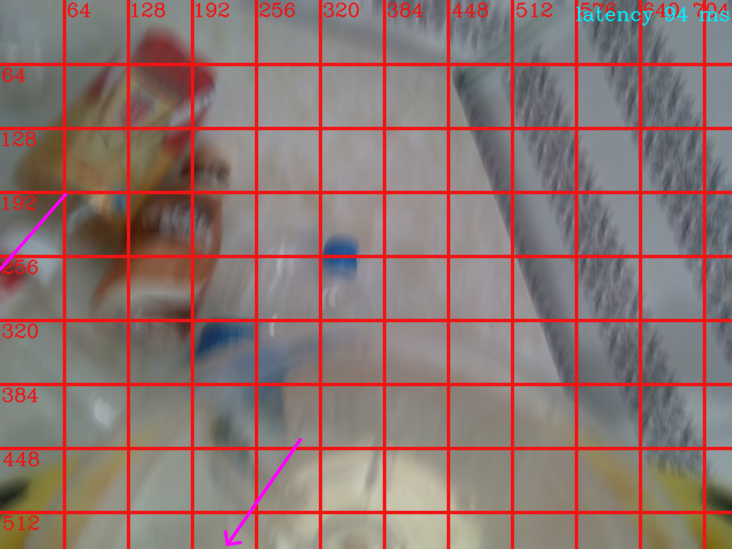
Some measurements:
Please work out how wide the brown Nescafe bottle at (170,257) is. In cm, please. 5.6 cm.
